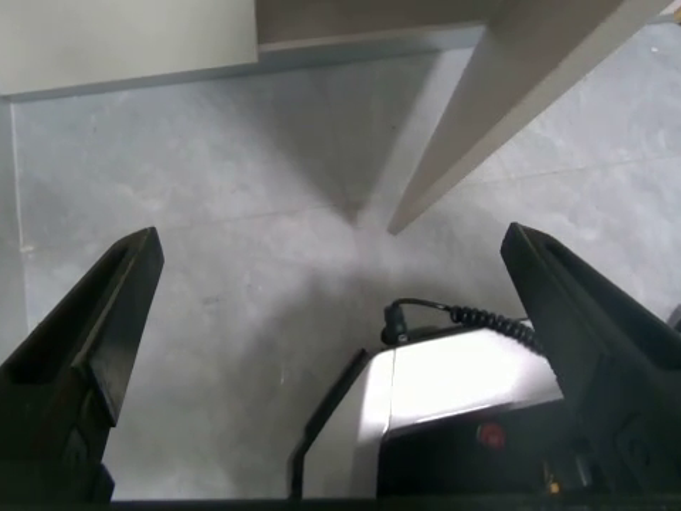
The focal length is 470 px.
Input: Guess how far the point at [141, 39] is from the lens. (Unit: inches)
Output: Approx. 24.2 inches
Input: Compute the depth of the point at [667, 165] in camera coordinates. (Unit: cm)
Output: Approx. 93.9 centimeters
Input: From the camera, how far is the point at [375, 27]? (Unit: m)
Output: Approx. 0.723 meters
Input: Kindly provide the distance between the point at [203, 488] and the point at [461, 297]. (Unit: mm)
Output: Approx. 528 millimeters
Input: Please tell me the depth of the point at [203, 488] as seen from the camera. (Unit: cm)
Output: Approx. 71.4 centimeters
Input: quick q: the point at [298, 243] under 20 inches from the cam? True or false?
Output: False
